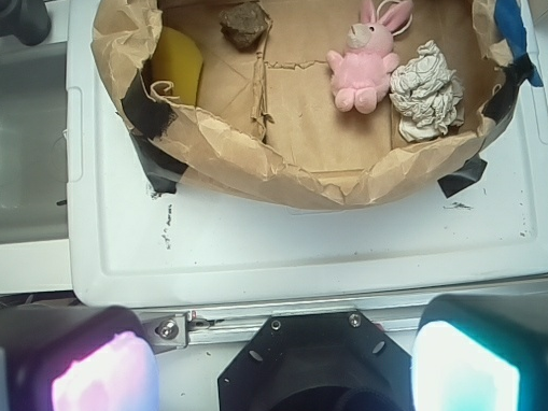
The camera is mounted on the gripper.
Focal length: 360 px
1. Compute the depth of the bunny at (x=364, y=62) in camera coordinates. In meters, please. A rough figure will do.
approximately 0.26 m
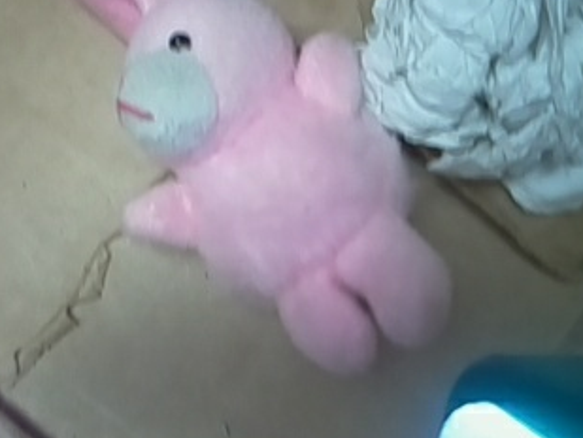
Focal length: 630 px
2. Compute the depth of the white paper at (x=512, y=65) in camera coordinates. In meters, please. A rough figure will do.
approximately 0.11 m
